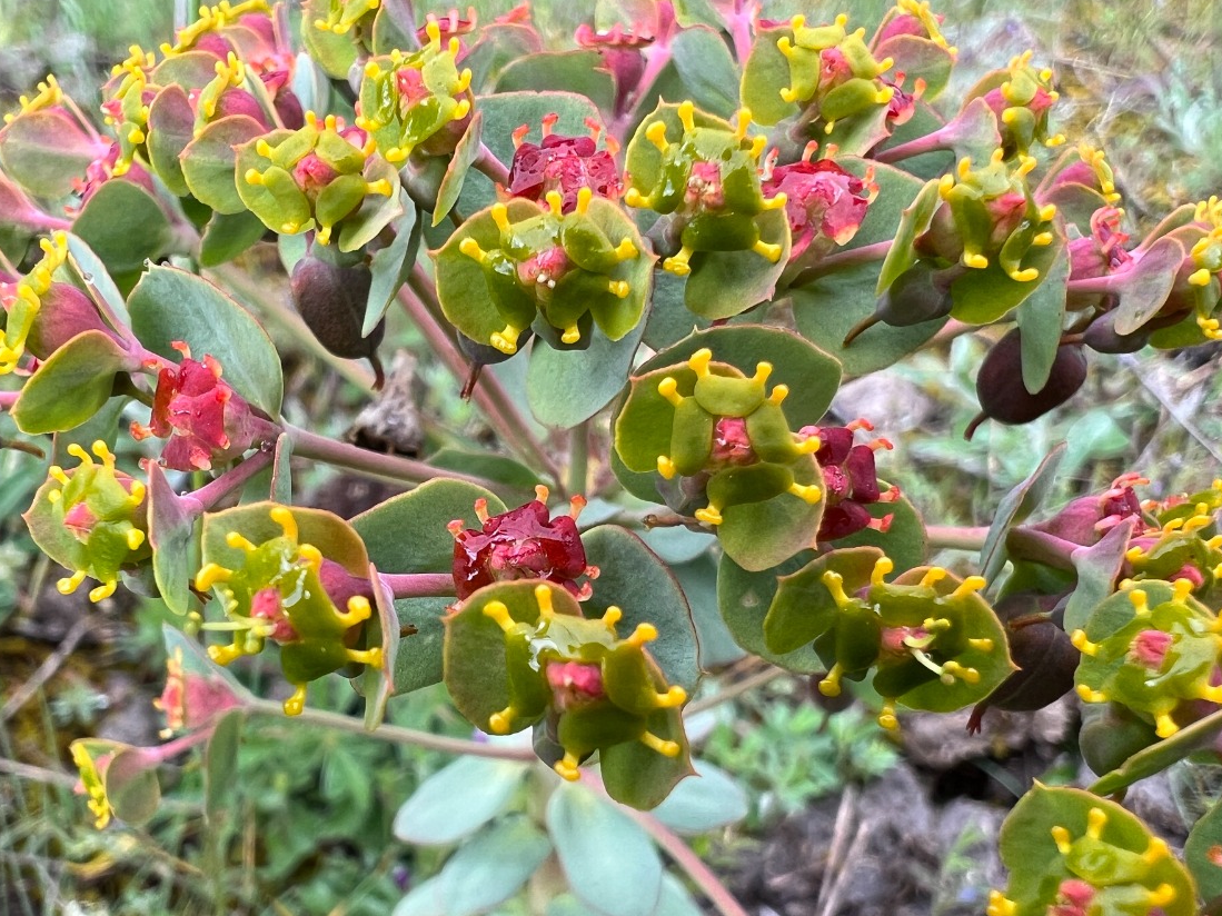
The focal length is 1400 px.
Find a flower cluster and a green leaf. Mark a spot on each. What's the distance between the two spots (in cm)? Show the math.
Flower cluster: pixel (576, 680), depth ≈ 8.2 cm
Green leaf: pixel (643, 599), depth ≈ 9.6 cm
Difference across the image ≈ 0.6 cm
Depth difference = 9.6 - 8.2 = 1.4 cm
Total distance = √(difference across the image² + depth difference²) = √(0.6² + 1.4²) = 1.5 cm
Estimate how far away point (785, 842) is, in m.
0.190
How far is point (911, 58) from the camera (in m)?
0.118
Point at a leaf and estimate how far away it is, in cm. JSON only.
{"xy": [484, 870], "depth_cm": 14.4}
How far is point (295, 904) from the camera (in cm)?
18.2
